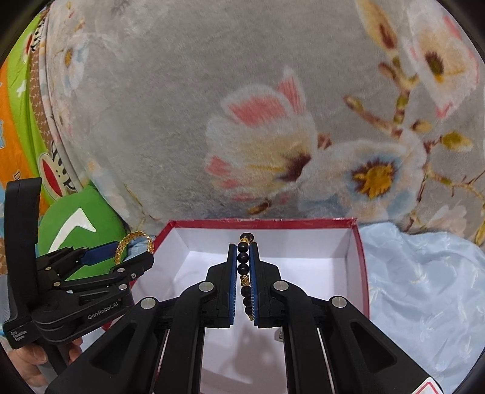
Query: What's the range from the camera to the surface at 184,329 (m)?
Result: 0.049 metres
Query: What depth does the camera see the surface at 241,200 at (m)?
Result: 0.323 metres
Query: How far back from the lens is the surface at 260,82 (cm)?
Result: 18.3 centimetres
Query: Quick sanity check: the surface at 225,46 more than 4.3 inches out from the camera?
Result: yes
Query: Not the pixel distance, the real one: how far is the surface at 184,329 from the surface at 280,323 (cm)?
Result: 3.7 centimetres
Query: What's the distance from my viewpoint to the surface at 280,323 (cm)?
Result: 6.3 centimetres
